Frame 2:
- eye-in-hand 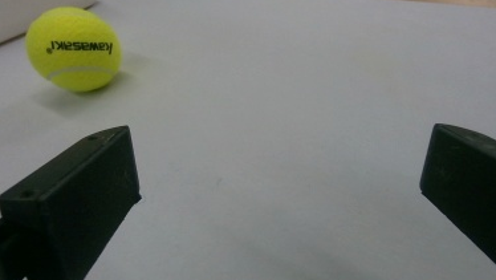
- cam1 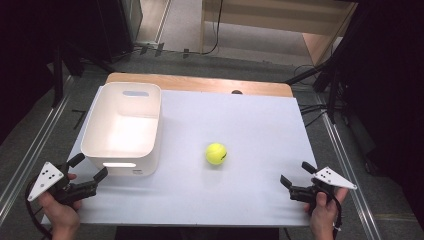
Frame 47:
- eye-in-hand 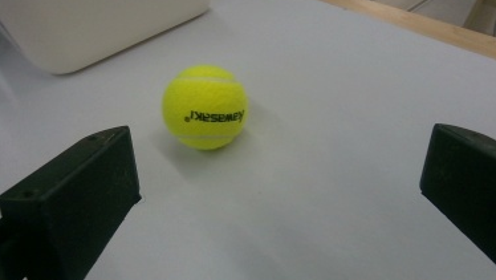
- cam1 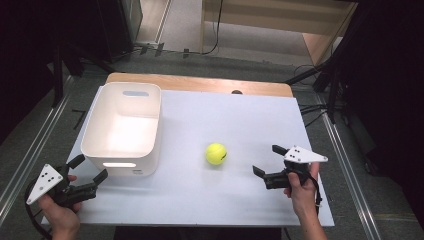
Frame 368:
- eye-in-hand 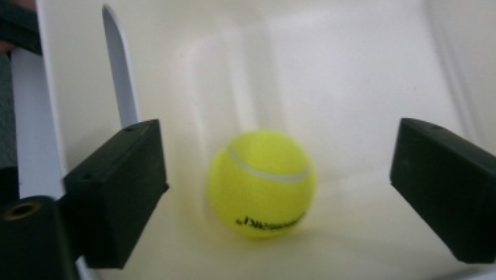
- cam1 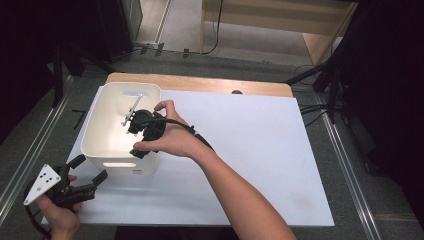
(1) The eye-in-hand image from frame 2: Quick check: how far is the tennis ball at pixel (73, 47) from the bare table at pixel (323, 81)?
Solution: 19.2 cm
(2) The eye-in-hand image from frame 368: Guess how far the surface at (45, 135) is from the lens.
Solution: 23.5 cm
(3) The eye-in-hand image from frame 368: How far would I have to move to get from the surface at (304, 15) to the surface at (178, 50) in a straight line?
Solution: 10.8 cm
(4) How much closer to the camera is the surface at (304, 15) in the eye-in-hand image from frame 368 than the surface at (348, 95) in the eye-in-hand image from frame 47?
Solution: 4.0 cm
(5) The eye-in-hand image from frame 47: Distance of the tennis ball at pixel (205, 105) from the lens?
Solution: 20.2 cm
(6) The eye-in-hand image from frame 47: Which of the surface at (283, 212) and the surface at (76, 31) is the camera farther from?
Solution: The surface at (76, 31)
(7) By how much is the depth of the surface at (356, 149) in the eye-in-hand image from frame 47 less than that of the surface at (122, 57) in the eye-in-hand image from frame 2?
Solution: 6.8 cm
